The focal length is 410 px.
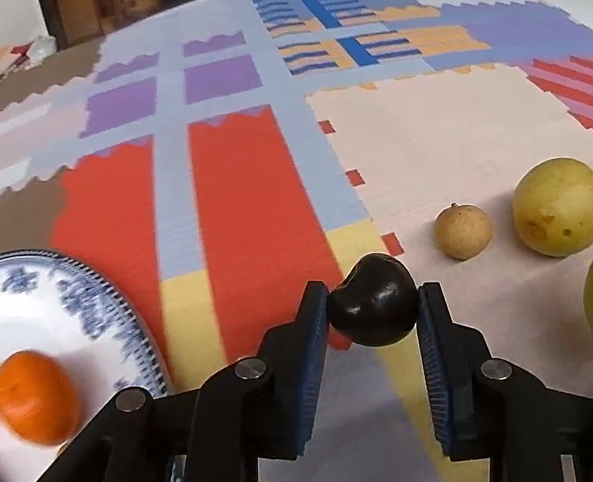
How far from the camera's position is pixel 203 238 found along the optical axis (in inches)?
8.14

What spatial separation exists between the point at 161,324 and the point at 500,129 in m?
0.237

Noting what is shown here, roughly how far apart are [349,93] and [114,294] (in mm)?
208

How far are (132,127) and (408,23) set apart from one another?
11.15 inches

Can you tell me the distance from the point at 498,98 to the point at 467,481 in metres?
0.261

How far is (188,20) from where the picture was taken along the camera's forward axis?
15.85 inches

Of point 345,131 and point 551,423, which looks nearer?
point 551,423

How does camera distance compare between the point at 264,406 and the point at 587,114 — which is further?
the point at 587,114

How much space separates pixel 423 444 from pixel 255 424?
0.301 feet

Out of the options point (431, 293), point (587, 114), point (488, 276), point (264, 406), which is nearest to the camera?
point (264, 406)

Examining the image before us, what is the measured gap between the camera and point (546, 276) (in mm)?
170

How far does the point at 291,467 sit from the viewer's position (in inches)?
5.35

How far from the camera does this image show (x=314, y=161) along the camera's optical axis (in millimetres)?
235

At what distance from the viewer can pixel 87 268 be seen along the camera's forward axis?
0.184m

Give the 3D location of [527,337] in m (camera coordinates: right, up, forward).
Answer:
(0.099, -0.046, 0.154)

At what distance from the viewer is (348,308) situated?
113 millimetres

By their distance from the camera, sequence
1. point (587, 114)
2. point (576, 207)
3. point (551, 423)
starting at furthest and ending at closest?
point (587, 114) > point (576, 207) > point (551, 423)

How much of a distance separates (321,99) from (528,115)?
0.154 metres

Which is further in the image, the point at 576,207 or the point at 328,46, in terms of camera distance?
the point at 328,46

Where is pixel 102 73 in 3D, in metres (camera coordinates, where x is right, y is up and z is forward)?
(-0.201, 0.155, 0.344)

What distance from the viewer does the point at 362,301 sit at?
0.112 meters

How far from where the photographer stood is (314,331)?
0.100 meters

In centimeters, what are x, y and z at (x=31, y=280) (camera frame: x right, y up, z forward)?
(-14.6, -2.6, 18.6)
